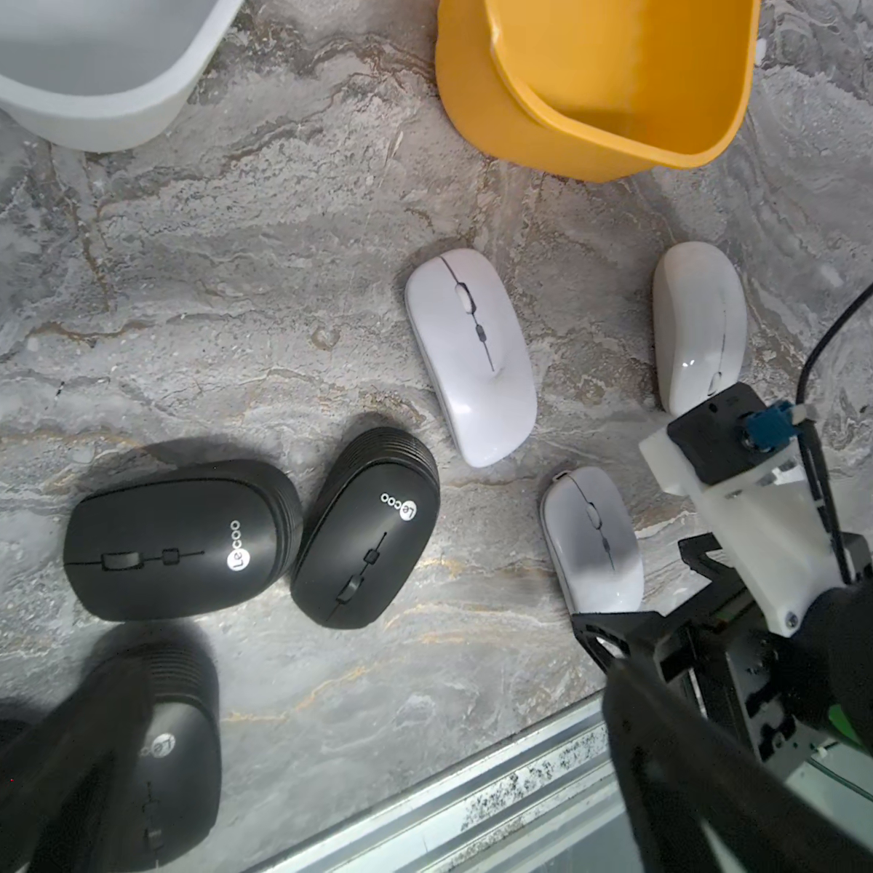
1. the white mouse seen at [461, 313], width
The true width of the white mouse seen at [461, 313] is 2.2 inches.
